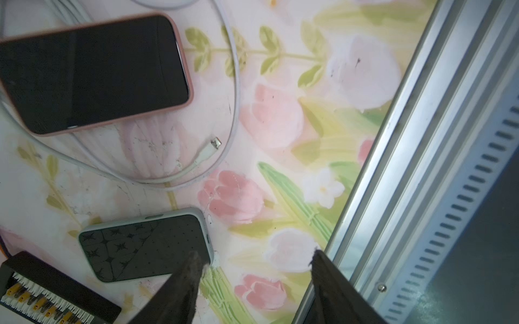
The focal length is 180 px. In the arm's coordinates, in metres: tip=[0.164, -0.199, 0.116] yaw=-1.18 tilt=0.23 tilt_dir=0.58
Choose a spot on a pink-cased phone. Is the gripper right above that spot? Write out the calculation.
Pink-cased phone: pixel (152, 14)
Where the gripper would land: (261, 181)
Offset right in the image ≈ -0.089 m
Offset up in the image ≈ 0.145 m
Image right, in the arm's axes = (cos(yaw), sin(yaw)) = (cos(-1.18), sin(-1.18)) = (0.381, -0.925)
Image up, in the arm's axes = (-sin(yaw), cos(yaw)) = (0.925, 0.381)
Move = offset right * image right + offset up * image up = -0.089 * (0.381, -0.925) + 0.145 * (0.925, 0.381) = (0.100, 0.138) m
New position = tip + move = (0.164, -0.199) + (0.100, 0.138) = (0.264, -0.061) m
Length of the move = sqrt(0.100^2 + 0.138^2) = 0.170 m
Lined up (within 0.02 m)? 0.170 >= 0.02, so no
